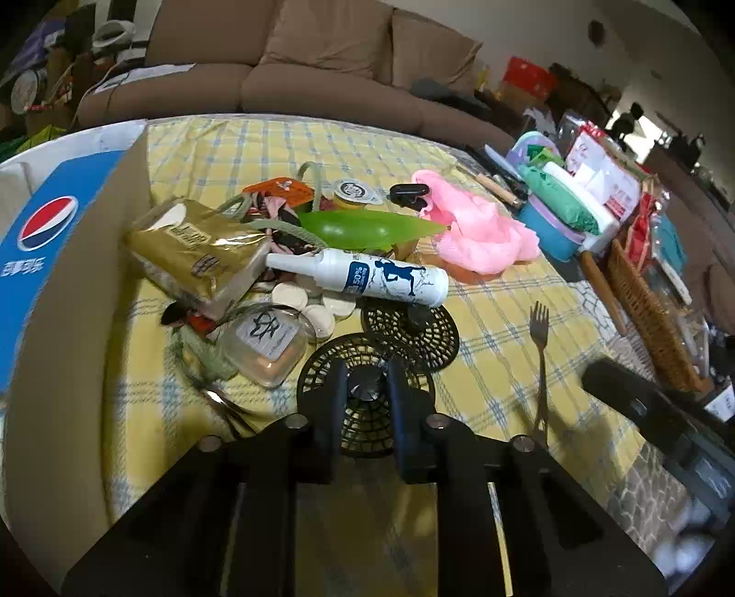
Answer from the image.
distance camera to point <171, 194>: 18.0 centimeters
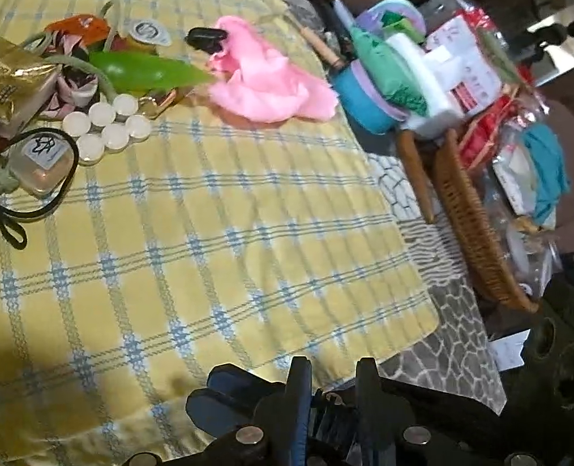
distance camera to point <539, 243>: 47.6 centimeters
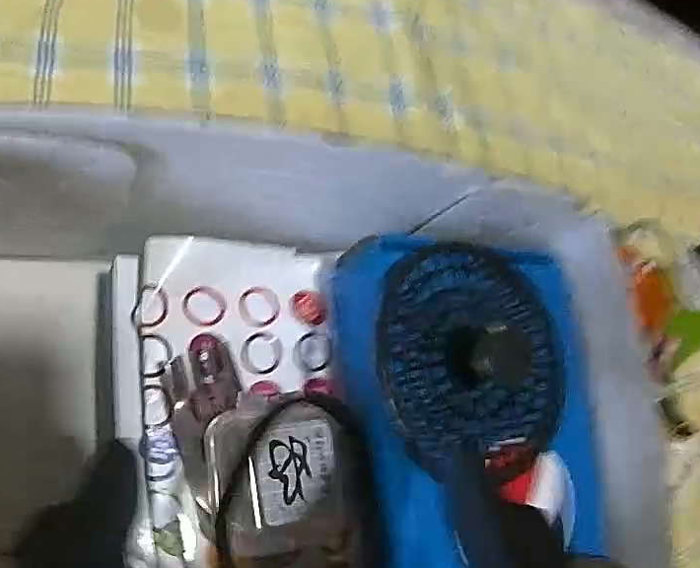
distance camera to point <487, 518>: 9.4 centimeters
